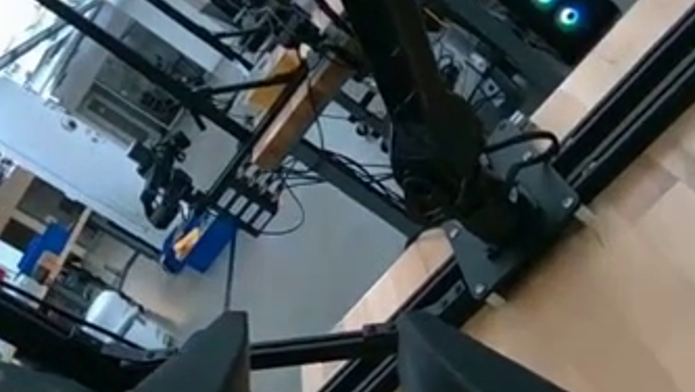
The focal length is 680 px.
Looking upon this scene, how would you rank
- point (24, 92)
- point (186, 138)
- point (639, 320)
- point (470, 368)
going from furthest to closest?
1. point (24, 92)
2. point (186, 138)
3. point (639, 320)
4. point (470, 368)

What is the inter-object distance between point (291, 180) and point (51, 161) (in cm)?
345.9

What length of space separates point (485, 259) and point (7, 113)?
4.952 meters

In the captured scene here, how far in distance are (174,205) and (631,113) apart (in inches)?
59.35

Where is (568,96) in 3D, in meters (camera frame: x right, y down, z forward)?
(0.225, -0.101, 0.736)

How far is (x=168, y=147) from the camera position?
2113mm

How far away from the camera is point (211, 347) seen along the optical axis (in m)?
0.088

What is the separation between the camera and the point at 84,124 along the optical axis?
4.951 m

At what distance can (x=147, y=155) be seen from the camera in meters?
2.077

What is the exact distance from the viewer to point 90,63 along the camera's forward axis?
16.175ft

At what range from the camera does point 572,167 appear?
641mm

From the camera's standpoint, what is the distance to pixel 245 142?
79.43 inches

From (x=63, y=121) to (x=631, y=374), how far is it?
506.1 cm

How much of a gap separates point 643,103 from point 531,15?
1.932 metres

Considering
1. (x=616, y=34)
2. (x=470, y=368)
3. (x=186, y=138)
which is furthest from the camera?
(x=186, y=138)

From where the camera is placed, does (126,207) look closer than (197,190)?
No

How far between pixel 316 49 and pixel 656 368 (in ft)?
4.973

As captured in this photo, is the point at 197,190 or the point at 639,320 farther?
the point at 197,190

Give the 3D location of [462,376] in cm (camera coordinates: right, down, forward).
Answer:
(1.4, 2.2, 8.3)

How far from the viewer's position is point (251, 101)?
82.95 inches

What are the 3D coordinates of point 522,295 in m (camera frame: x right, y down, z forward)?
(0.151, 0.087, 0.611)

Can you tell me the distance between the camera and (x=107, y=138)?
500.3 centimetres

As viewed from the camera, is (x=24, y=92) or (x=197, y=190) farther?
(x=24, y=92)
